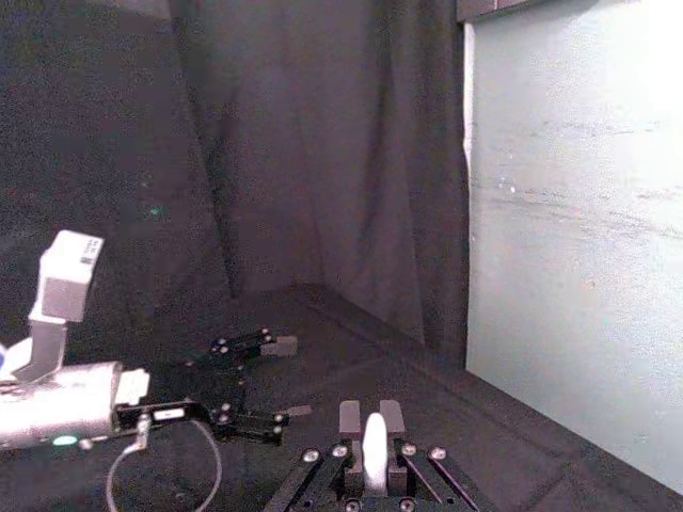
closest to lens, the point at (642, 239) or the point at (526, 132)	The point at (642, 239).
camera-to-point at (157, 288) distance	0.766 m.
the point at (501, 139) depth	0.778 m.
